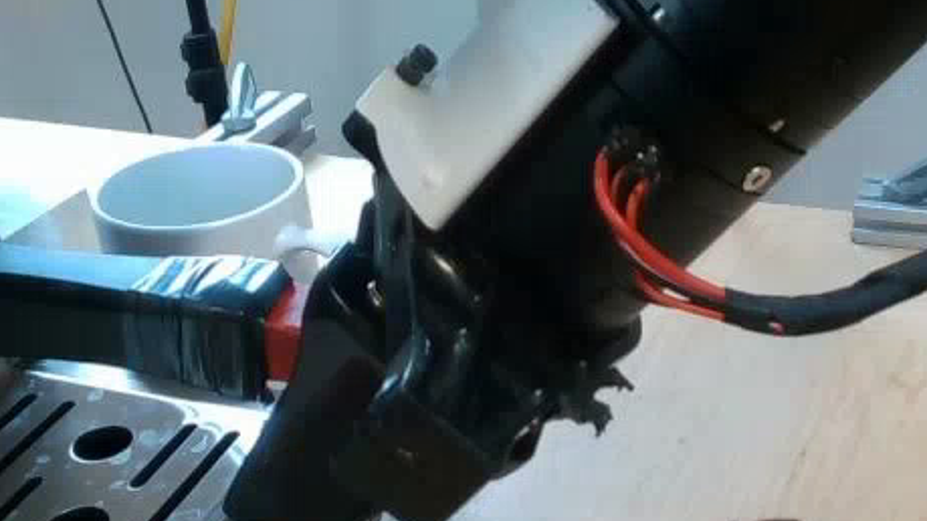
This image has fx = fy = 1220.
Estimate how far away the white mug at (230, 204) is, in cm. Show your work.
True span ≈ 8.5 cm
Endpoints: (98, 187), (310, 215)
Span in the image = √((310 − 98)² + (215 − 187)²) = 214 px
Distance = focal length × true span ÷ span in the image = 1220 × 8.5 ÷ 214 = 48.5 cm
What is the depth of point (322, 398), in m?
0.25
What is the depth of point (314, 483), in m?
0.26
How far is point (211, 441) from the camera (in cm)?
38.8
